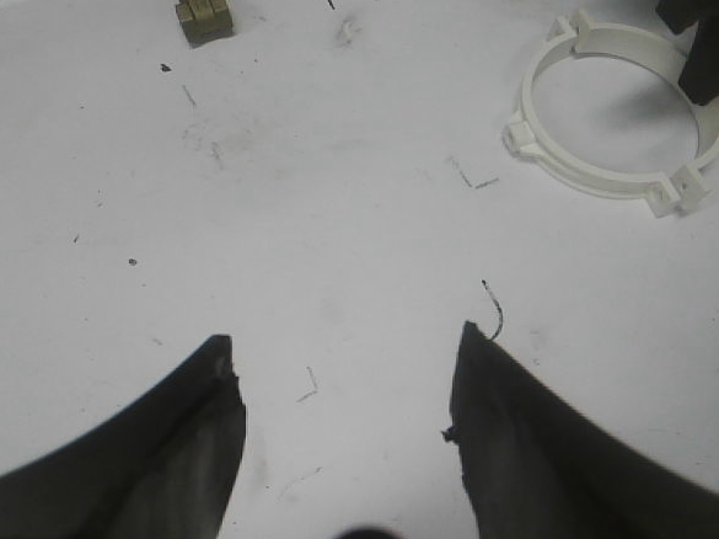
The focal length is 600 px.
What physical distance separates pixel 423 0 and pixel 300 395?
0.961 ft

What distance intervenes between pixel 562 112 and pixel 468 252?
0.120 m

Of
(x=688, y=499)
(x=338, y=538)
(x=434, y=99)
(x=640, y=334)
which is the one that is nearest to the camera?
(x=688, y=499)

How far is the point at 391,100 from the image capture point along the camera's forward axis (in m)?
0.396

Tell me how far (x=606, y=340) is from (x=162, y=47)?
0.341 metres

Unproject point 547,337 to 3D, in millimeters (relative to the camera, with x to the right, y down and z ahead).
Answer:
(103, 37, 333)

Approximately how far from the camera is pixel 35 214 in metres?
0.361

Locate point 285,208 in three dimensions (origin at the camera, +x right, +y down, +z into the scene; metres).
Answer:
(-0.045, -0.037, 0.364)

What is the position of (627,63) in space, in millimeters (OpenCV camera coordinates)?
(181, -139, 406)

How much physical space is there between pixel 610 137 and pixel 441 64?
120 millimetres

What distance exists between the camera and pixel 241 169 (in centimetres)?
37.5

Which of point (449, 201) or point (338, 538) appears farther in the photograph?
point (449, 201)

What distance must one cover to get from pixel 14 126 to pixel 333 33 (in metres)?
0.220

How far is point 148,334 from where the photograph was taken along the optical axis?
333 millimetres

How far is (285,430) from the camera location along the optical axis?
315mm

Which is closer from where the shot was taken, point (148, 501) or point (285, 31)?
point (148, 501)

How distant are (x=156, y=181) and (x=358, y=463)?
0.206 m

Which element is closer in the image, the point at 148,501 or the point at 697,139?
the point at 148,501

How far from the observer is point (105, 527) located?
0.213 feet

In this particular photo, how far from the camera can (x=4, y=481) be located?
71 millimetres

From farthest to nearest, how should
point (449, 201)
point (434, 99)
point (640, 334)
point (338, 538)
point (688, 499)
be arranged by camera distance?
point (434, 99) > point (449, 201) > point (640, 334) > point (338, 538) > point (688, 499)

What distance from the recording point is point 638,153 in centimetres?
37.8

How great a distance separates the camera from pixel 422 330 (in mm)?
335
